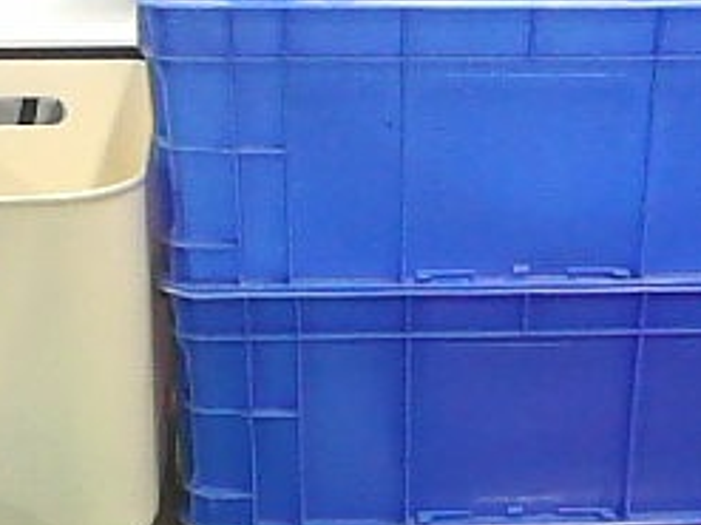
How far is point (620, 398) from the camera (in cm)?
83.9
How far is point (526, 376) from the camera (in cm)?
83.5
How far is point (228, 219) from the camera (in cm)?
78.3
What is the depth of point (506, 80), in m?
0.762
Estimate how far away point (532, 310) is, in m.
0.817
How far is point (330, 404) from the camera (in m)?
0.836
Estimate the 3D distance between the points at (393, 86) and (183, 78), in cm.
11.3
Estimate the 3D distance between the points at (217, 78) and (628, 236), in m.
0.246
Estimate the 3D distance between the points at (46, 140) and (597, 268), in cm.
48.8
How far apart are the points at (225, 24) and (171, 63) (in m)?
0.039
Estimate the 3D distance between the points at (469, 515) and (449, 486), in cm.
2.3
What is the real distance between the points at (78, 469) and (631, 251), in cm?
34.3
